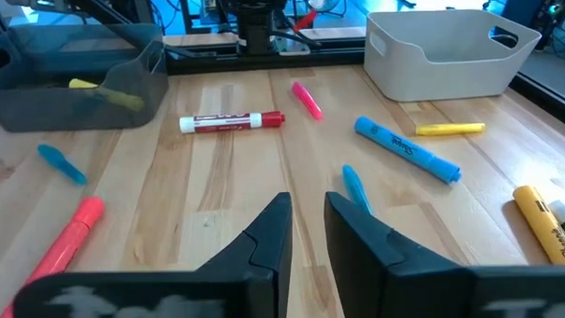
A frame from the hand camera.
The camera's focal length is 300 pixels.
Which has the larger depth value, the point at (272, 76) or the point at (452, 230)?
A: the point at (272, 76)
B: the point at (452, 230)
Answer: A: the point at (272, 76)
Could you work out the distance between the point at (237, 120) and the point at (452, 230)?
A: 34 centimeters
B: 24 centimeters
Answer: B: 24 centimeters
distance from camera to the point at (123, 149)?
A: 33 centimeters
B: 65 centimeters
Answer: A: 33 centimeters
So how far away from us is the point at (343, 56) in this picture?
A: 49 centimeters
B: 96 centimeters
Answer: A: 49 centimeters
Depth-wise, the point at (412, 186) or the point at (237, 120): which comes first?
A: the point at (412, 186)
B: the point at (237, 120)
Answer: A: the point at (412, 186)
how far away is the point at (226, 71) from the camera in this shot
A: 48 centimeters
B: 18 centimeters
C: 80 centimeters
D: 29 centimeters
Answer: A: 48 centimeters
Between the point at (272, 76) and the point at (343, 56), how far is it?
A: 12 centimeters
B: 24 centimeters
Answer: A: 12 centimeters
